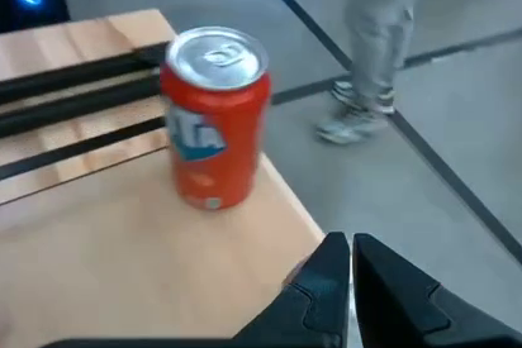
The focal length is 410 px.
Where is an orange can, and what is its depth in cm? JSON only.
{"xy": [216, 81], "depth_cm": 22.5}
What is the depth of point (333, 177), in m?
1.62
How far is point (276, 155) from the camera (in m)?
1.62
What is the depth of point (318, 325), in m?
0.06
